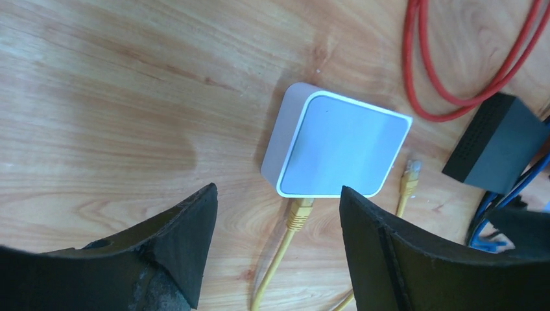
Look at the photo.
Q1. Planning a pinch grasp on the small white square plastic switch seen at 337,146: how wide is it (centimeters)? Number only.
A1. 6.9

